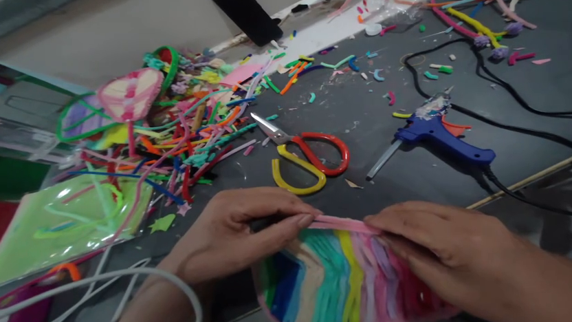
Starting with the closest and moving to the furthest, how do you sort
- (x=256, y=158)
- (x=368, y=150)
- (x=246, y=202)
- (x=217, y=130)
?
(x=246, y=202), (x=368, y=150), (x=256, y=158), (x=217, y=130)

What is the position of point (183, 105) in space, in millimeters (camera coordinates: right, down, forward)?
(-210, -161, 501)

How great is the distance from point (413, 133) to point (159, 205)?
1.354ft

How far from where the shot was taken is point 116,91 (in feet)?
1.750

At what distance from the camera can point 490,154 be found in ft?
0.613

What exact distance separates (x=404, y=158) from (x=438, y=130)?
2.36 inches

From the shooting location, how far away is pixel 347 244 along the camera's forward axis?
0.684ft

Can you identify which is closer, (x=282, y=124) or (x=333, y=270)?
(x=333, y=270)

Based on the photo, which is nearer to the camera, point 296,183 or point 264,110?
point 296,183

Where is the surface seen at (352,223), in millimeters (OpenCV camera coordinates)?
(58, 69, 193)

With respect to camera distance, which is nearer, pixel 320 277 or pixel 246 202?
pixel 246 202

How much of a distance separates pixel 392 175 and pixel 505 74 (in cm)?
24.8

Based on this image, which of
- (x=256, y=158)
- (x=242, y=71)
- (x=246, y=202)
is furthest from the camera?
(x=242, y=71)

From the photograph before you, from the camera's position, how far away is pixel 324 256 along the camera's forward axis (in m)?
0.230

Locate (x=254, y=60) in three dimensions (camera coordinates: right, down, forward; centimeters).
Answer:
(-7.7, -32.1, 50.6)

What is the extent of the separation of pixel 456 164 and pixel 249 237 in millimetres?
225

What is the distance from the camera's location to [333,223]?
0.647ft

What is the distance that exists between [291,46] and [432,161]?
462 mm

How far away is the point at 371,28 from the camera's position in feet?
1.201

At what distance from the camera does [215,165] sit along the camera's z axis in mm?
409

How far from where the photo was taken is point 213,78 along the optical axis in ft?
1.663

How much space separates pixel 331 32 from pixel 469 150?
44.9 centimetres

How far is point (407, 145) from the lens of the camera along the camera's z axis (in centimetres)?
25.3
